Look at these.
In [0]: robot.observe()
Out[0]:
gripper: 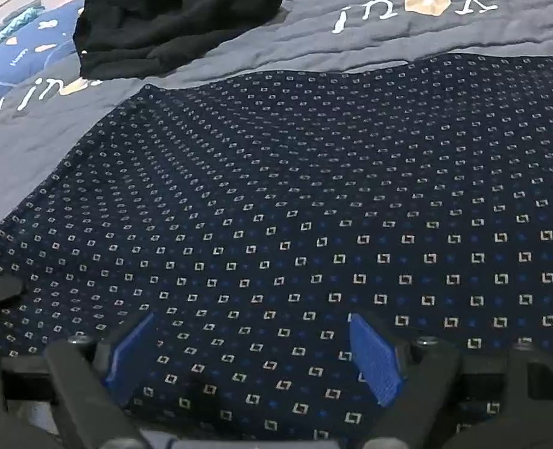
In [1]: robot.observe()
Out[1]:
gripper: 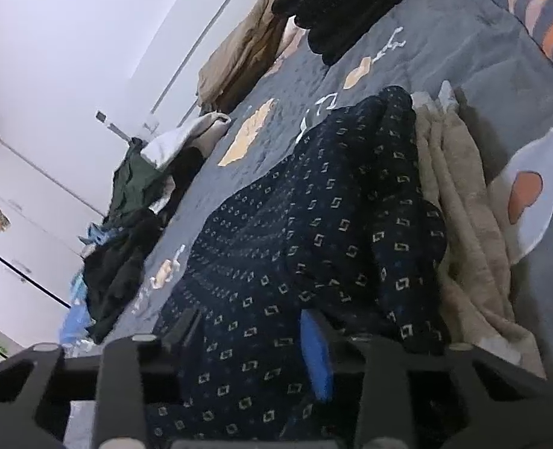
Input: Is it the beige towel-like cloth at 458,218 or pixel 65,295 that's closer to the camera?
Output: beige towel-like cloth at 458,218
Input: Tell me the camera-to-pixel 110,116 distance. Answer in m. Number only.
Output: 2.406
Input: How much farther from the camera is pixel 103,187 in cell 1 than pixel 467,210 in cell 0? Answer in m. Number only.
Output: 2.640
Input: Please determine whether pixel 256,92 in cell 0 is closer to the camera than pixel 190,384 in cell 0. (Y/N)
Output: N.
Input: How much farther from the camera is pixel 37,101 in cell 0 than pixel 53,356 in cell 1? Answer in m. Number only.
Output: 0.590
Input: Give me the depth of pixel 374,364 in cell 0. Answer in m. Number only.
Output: 0.107
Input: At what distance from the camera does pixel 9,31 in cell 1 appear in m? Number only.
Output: 2.077
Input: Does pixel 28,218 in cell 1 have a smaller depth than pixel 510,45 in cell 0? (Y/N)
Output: N.
